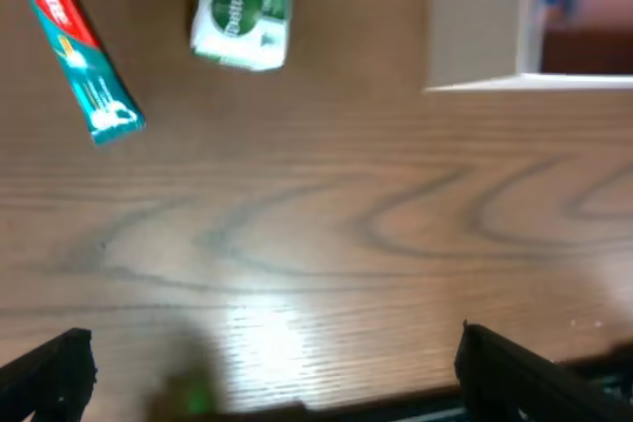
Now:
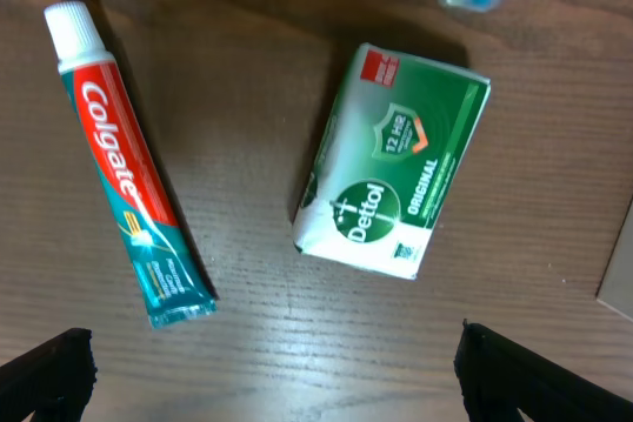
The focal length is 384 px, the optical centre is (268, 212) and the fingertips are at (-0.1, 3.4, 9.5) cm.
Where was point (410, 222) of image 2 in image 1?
[268, 14]
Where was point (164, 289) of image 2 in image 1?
[100, 106]
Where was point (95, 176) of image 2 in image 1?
[30, 6]
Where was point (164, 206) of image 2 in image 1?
[86, 28]
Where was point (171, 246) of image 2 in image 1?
[98, 65]
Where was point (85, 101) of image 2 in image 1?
out of view
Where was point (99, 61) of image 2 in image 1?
out of view
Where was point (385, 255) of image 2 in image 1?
[255, 46]
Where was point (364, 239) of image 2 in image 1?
[237, 31]
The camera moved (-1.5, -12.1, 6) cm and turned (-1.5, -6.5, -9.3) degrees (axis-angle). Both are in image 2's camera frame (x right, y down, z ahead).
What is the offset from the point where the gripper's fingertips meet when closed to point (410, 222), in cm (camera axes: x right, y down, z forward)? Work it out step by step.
In image 1: (268, 14)
Lens distortion: small
With the camera's turn undone = (268, 14) rotated by (1.5, 6.5, 9.3) degrees = (346, 5)
Disparity in y = 5 - 222 = -217 px
Pixels from centre = 5 - 212 = -207 px
Depth = (focal length * move down - pixels from centre * move ahead) / disparity = (384 * (-12.1) - (-207) * 6) / (-217) = (-4646.4 - (-1242)) / (-217) = -3404.4 / (-217) = 15.7 cm
Right of the camera = (x - centre x) * depth / focal length = (410 - 268) * 15.7 / 384 = 5.8 cm
Down from the camera = (y - centre y) * depth / focal length = (222 - 212) * 15.7 / 384 = 0.4 cm
From the fingertips = (right, down, depth) - fingertips = (5.8, 0.4, 15.7) - (-0.1, 3.4, 9.5) = (5.9, -3.0, 6.2) cm
If I closed now, would that point be between the fingertips? no
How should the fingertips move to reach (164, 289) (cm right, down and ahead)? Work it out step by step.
In image 1: (100, 106)
Lens distortion: small
With the camera's turn undone = (100, 106) rotated by (1.5, 6.5, 9.3) degrees = (168, 78)
Disparity in y = 78 - 289 = -211 px
Pixels from centre = 78 - 212 = -134 px
Depth = (focal length * move down - pixels from centre * move ahead) / disparity = (384 * (-12.1) - (-134) * 6) / (-211) = (-4646.4 - (-804)) / (-211) = -3842.4 / (-211) = 18.2 cm
Right of the camera = (x - centre x) * depth / focal length = (164 - 268) * 18.2 / 384 = -4.9 cm
Down from the camera = (y - centre y) * depth / focal length = (289 - 212) * 18.2 / 384 = 3.6 cm
From the fingertips = (right, down, depth) - fingertips = (-4.9, 3.6, 18.2) - (-0.1, 3.4, 9.5) = (-4.8, 0.2, 8.7) cm
If I closed now, would that point be between the fingertips? no
